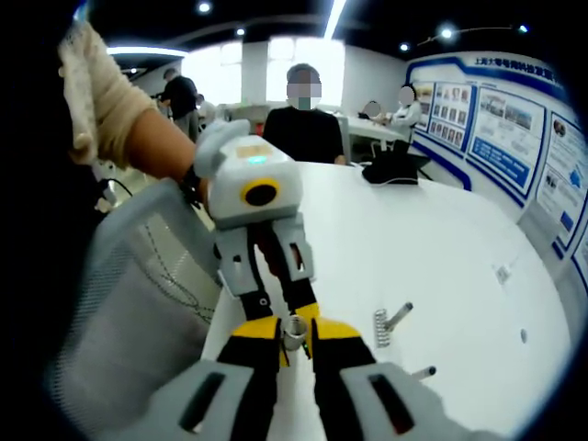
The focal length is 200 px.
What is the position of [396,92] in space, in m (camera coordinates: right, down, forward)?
(2.318, -3.156, 3.243)

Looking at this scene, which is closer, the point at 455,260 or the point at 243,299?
the point at 243,299

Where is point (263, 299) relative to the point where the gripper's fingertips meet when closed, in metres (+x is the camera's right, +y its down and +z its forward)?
(-0.031, -0.005, 0.019)

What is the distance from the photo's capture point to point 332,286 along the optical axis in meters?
0.268

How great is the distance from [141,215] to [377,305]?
0.329m

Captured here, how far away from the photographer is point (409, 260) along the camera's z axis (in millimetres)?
310

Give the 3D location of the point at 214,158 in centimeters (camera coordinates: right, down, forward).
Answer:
(-6.0, -5.0, 12.5)

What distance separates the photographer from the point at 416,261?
1.009 ft

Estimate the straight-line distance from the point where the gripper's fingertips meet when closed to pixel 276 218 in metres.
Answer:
0.087

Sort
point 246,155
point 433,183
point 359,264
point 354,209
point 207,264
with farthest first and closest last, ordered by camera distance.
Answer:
point 433,183, point 354,209, point 359,264, point 207,264, point 246,155

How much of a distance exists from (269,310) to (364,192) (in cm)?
45.4

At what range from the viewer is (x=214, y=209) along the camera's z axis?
0.445 ft

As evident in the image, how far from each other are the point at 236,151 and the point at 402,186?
1.985 ft

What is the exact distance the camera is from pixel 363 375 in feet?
0.143

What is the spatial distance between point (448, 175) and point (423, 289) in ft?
10.274

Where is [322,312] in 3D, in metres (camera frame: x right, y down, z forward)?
(0.034, 0.111, 0.234)

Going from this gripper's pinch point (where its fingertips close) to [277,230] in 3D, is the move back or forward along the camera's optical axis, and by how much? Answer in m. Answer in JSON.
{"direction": "forward", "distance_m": 0.045}

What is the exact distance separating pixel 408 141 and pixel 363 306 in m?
2.476

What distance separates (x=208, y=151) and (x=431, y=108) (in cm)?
404.2

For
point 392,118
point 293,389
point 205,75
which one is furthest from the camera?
point 205,75

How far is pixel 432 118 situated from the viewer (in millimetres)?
2465

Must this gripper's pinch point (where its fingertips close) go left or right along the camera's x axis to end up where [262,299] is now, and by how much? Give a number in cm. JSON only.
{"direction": "left", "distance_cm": 3.2}

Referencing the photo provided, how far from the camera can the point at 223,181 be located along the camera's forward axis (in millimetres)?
116

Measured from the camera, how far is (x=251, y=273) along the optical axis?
15.0 cm

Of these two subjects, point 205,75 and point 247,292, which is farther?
point 205,75

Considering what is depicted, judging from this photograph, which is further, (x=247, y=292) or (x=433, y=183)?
(x=433, y=183)

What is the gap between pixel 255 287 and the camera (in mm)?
145
